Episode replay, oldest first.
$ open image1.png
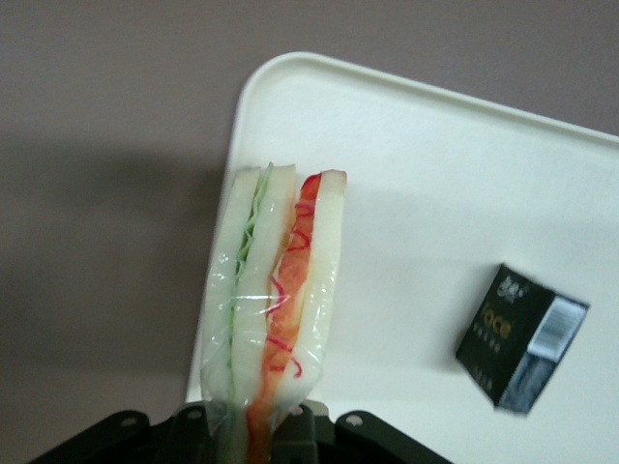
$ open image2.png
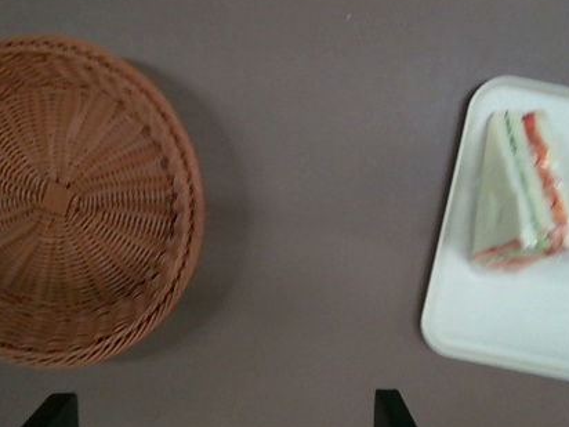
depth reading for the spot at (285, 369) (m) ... 0.53
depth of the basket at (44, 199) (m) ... 0.51
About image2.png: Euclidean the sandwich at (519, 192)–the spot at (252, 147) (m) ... 0.24
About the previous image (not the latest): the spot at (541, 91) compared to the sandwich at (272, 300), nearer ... sandwich at (272, 300)
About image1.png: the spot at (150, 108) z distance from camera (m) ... 0.21
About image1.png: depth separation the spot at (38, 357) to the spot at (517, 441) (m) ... 0.04
